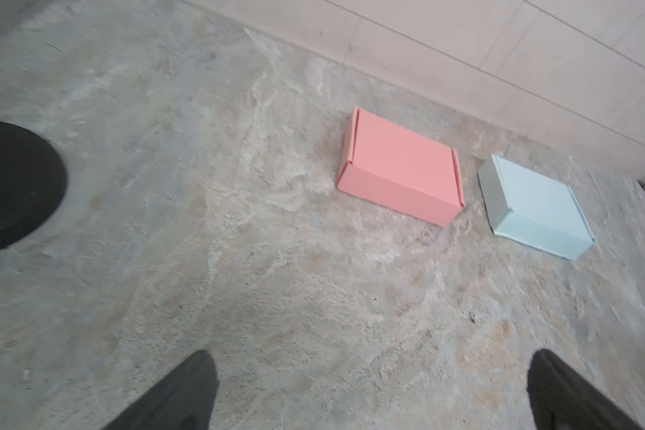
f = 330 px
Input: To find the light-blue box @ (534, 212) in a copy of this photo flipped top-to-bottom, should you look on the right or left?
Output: Right.
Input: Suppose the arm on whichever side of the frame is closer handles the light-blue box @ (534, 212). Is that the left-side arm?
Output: No.
